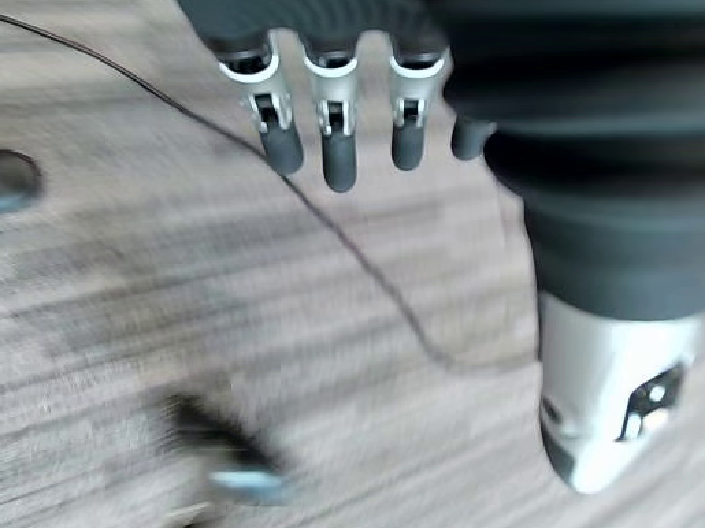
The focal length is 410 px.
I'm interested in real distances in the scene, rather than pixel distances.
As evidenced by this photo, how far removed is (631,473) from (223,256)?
91.8 cm

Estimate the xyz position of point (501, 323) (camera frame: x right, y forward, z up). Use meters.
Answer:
(0.261, 0.712, -0.103)

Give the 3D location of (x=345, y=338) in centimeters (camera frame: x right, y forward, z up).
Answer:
(-1.0, 61.5, -10.9)

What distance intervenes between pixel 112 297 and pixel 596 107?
0.55 m

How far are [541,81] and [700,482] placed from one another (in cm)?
119.0

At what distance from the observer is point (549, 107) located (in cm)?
9.8

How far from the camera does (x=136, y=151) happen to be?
1.710 feet

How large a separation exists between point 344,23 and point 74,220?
0.54m

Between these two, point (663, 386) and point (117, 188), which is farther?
point (117, 188)

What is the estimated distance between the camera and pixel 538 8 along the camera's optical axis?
0.07 m

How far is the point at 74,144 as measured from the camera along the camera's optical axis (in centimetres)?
50.4

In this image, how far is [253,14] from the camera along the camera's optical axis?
0.214 feet

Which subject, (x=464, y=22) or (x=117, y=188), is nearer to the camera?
(x=464, y=22)

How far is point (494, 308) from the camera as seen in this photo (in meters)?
0.70

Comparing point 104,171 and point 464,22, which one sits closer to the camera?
point 464,22

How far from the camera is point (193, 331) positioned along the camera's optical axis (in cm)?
54.2

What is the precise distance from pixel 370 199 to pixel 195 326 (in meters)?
0.30

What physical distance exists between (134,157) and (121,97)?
0.07 metres

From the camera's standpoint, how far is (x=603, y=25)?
0.270 feet

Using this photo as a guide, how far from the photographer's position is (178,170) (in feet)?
1.76

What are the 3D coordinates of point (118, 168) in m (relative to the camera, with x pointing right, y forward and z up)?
(-0.280, 0.517, 0.115)

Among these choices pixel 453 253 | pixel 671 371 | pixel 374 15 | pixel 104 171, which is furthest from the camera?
pixel 453 253

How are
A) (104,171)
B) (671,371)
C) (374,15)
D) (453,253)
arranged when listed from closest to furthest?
(374,15), (671,371), (104,171), (453,253)
